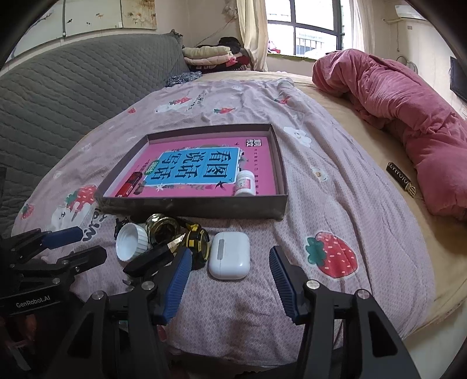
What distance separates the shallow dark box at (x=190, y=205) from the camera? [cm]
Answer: Roughly 22.1 cm from the viewpoint.
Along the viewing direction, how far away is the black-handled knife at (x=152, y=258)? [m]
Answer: Somewhere near 0.179 m.
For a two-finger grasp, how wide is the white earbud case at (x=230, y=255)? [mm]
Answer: About 43 mm, judging by the image.
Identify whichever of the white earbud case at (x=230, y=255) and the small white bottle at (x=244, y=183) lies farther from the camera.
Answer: Farther: the small white bottle
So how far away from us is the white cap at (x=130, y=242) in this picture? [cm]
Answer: That's 20.1 cm.
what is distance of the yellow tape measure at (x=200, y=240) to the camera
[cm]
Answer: 18.2 cm.
